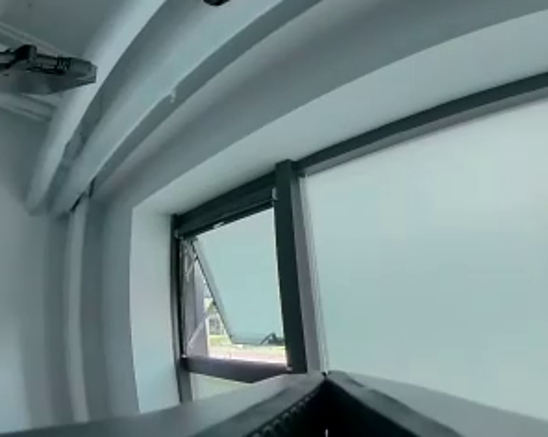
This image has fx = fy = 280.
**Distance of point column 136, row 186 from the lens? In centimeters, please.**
That's 154.1cm.

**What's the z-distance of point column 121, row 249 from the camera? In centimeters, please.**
Roughly 156.4cm.

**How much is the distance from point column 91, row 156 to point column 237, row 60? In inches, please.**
Roughly 35.3in in a straight line.

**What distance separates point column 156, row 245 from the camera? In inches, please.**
Somewhere near 62.6in.

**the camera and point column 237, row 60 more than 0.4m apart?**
Yes

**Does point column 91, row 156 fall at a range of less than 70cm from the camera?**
No

